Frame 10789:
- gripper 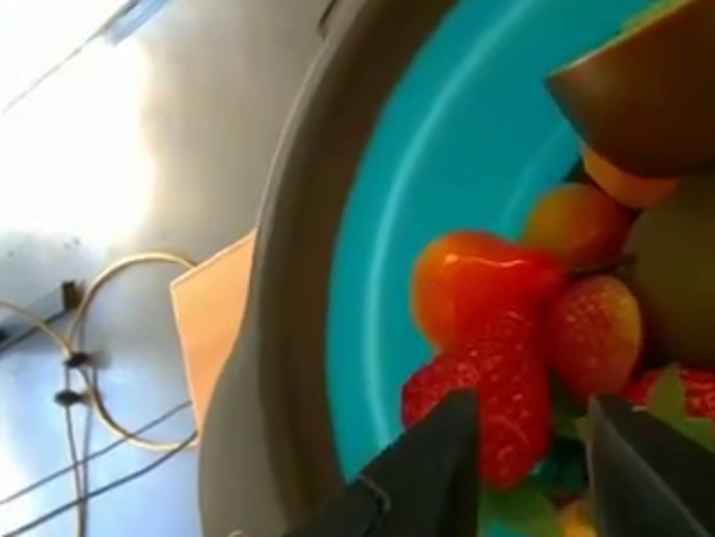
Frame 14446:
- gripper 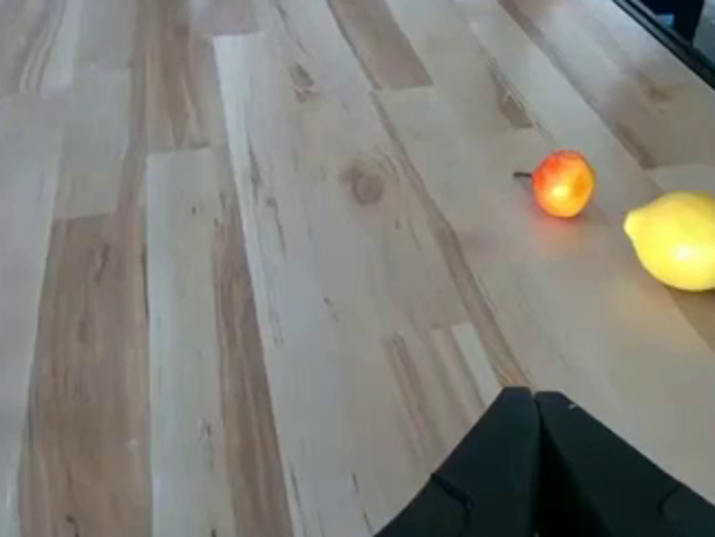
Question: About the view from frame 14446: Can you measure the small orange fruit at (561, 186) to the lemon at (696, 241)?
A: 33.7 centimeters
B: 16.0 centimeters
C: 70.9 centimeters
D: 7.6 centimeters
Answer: D

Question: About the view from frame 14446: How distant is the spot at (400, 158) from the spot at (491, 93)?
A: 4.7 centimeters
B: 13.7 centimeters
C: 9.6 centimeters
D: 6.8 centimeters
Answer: C

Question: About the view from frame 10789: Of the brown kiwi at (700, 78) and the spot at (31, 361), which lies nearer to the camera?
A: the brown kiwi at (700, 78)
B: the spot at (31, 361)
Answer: A

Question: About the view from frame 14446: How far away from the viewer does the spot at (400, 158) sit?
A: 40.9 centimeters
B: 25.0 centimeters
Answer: A

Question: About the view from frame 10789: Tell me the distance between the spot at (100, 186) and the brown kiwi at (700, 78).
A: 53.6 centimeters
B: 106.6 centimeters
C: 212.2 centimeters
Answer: C

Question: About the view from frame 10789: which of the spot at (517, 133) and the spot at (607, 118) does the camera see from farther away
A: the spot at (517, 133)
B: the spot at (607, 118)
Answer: A

